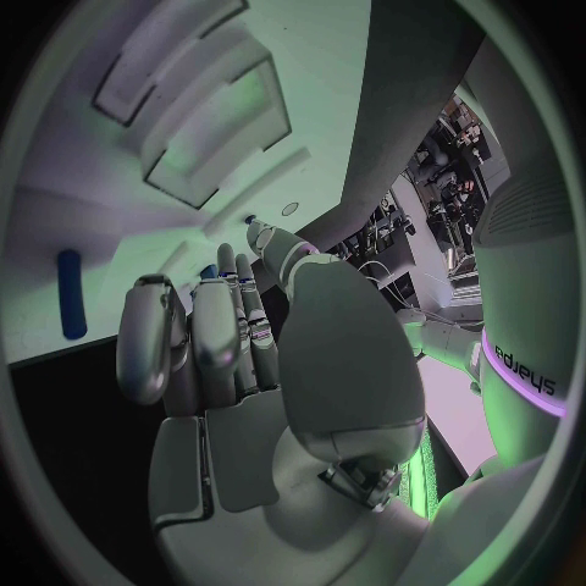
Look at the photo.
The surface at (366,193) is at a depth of 11.6 inches.
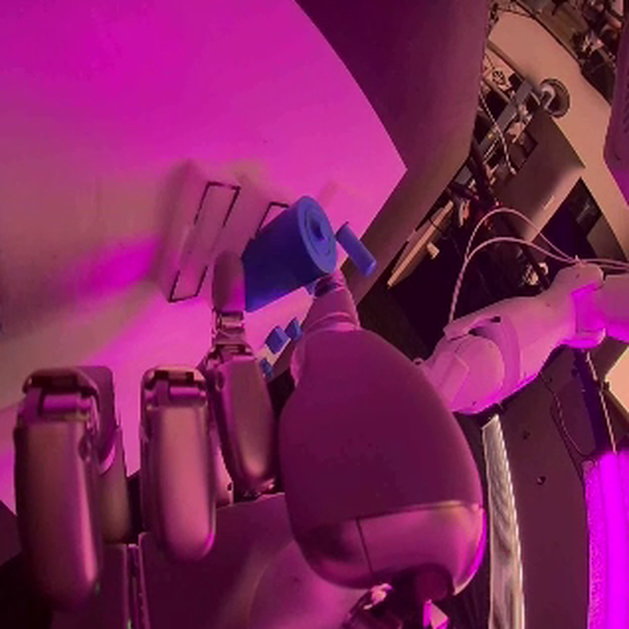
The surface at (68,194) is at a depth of 2.3 inches.
